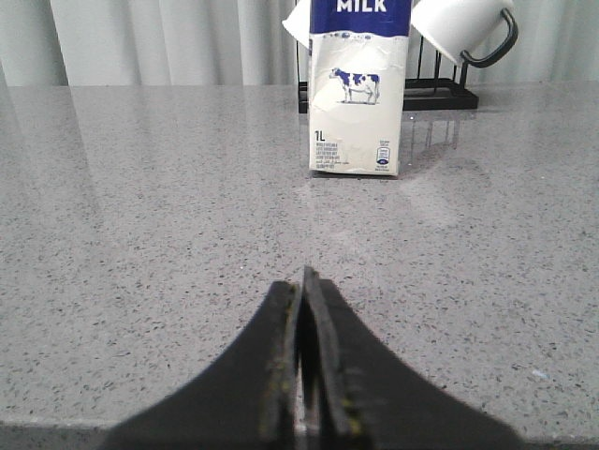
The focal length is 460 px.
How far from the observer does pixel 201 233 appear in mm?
308

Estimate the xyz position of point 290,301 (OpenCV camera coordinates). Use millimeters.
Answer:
(-2, 22, 105)

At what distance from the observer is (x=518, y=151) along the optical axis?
0.437 metres

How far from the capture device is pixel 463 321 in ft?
0.731

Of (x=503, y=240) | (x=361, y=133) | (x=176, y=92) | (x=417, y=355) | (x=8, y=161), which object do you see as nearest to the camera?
(x=417, y=355)

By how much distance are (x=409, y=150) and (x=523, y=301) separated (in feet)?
0.773

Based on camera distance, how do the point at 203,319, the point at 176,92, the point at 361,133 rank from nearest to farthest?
the point at 203,319 → the point at 361,133 → the point at 176,92

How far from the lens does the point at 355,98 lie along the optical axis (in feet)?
1.165

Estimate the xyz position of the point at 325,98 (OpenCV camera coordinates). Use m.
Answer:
(0.019, -0.082, 0.359)

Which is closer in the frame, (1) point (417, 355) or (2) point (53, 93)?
(1) point (417, 355)

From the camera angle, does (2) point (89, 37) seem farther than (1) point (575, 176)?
Yes

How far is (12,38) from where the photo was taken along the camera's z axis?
733mm

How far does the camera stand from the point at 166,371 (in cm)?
19.9

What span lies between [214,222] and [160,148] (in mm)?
186

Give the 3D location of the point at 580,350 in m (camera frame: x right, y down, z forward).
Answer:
(0.124, 0.064, 0.204)

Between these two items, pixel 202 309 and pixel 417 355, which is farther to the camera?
pixel 202 309

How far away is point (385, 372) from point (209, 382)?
0.028 m

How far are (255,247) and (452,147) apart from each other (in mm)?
253

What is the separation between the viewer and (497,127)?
20.11 inches

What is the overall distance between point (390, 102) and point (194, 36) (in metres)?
0.475

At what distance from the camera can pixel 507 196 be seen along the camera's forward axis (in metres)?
0.348

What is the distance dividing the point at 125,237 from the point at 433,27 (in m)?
0.399

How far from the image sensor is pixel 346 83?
35.2 cm
